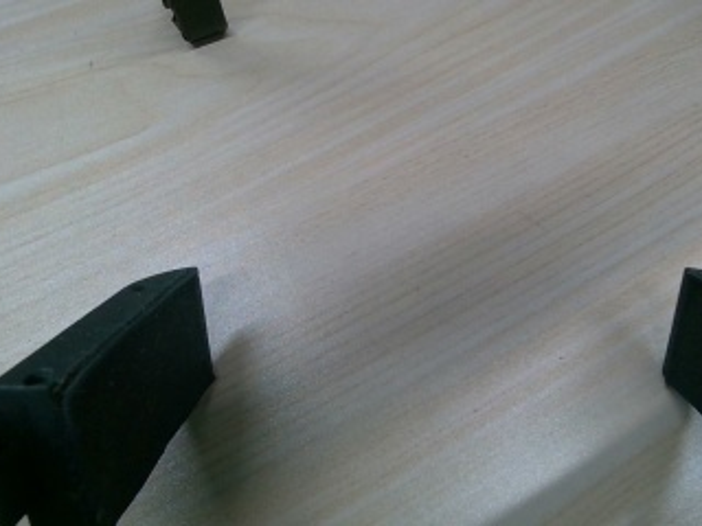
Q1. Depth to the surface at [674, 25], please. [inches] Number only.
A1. 5.4

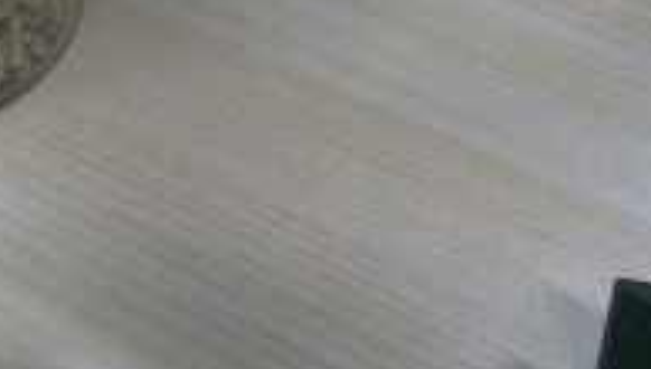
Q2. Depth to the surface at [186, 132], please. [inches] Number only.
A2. 4.8

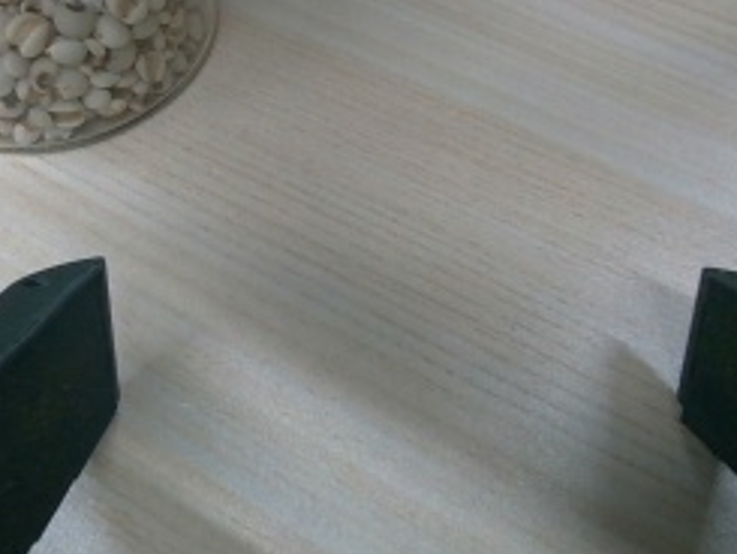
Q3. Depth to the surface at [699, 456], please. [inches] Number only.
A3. 3.9

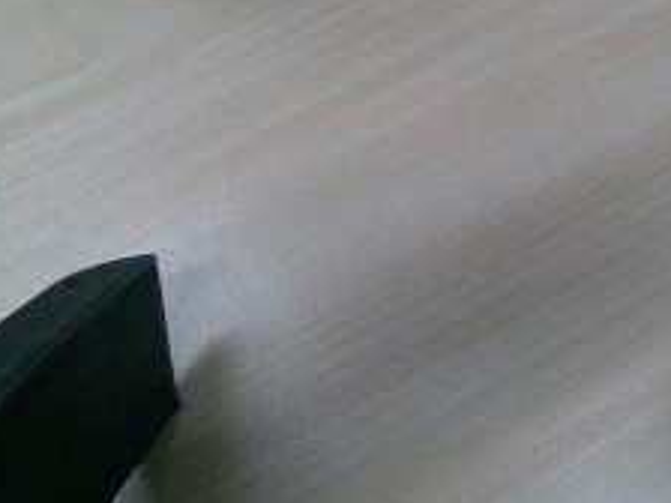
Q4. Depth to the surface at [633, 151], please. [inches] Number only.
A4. 4.4

